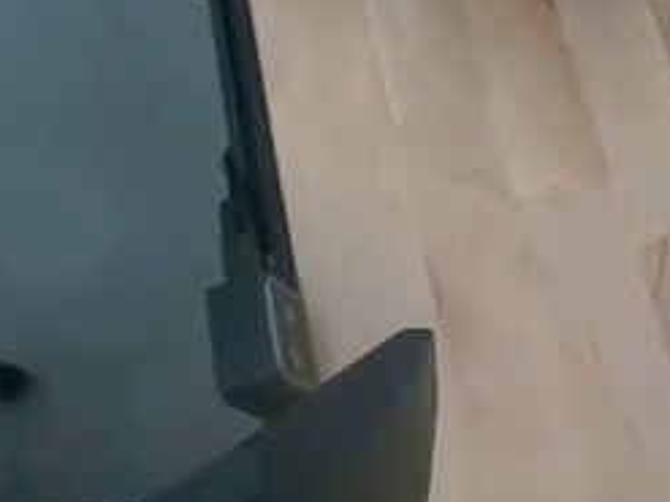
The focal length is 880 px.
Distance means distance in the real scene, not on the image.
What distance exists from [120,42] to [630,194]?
128.0 cm

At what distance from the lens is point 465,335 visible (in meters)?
0.382

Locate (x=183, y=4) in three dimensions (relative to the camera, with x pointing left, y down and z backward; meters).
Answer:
(0.243, -0.411, -1.530)

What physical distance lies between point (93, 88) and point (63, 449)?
56.7 cm

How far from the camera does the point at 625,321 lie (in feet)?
1.201

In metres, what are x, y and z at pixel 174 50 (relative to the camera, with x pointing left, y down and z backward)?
(0.250, -0.328, -1.503)

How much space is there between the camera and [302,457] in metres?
0.074

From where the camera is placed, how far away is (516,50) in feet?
1.392

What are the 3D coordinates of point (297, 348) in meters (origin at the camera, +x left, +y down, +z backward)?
(0.013, 0.039, -0.365)

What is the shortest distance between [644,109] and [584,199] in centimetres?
5.5

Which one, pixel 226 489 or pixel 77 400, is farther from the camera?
pixel 77 400

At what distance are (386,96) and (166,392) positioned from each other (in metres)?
0.950

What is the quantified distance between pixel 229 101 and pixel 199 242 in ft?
3.082

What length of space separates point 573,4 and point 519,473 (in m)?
0.230

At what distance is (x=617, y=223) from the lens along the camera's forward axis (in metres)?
0.382

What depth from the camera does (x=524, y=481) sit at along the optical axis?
35.5 centimetres

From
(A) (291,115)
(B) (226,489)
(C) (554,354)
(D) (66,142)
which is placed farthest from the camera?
(D) (66,142)

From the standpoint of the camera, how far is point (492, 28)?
1.414 ft

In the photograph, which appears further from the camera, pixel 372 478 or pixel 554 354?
pixel 554 354

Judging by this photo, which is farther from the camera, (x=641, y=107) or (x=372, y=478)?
(x=641, y=107)

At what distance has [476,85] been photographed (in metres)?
0.422

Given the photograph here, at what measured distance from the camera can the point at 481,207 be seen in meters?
0.400

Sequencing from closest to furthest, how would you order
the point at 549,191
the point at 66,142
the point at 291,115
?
the point at 549,191 → the point at 291,115 → the point at 66,142
